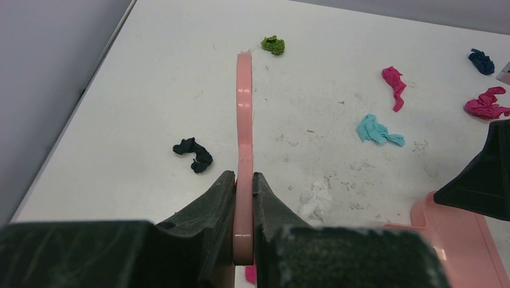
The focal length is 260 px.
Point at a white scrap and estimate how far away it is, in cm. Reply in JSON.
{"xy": [316, 198], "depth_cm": 37.4}
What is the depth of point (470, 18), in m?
0.62
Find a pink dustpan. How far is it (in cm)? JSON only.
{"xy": [454, 228], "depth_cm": 38.4}
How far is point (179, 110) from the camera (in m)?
0.45
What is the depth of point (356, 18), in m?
0.60
